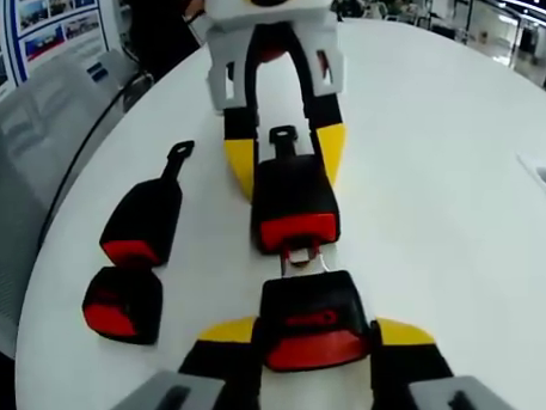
From the lens, the spot at 404,127 is about 0.246 meters away.
The scene depth at the spot at 467,40 is 3.284 meters.
Between the spot at 288,23 and the spot at 183,154, the one that lies farther from the camera is the spot at 183,154.
Measured from the camera, the closer of the spot at 250,311 and the spot at 159,102 is the spot at 250,311.
The z-distance from the camera to the spot at 439,274 is 0.129 meters.
